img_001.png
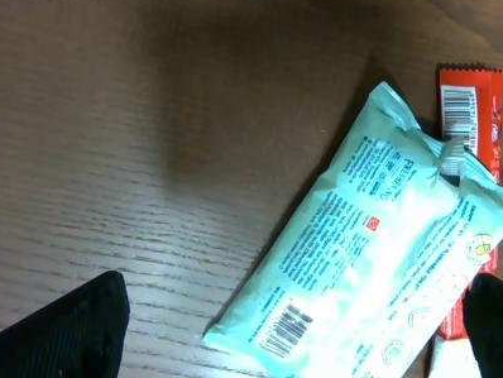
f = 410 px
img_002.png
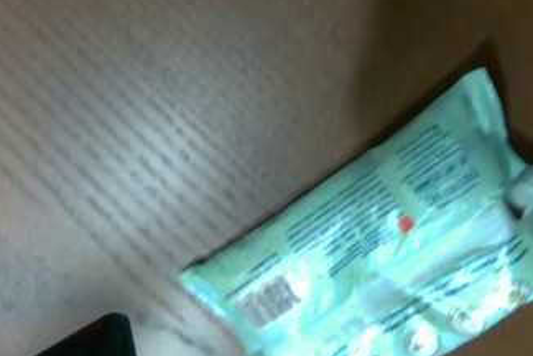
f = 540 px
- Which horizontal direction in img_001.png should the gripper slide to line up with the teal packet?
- right
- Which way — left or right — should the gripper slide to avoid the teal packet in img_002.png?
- left
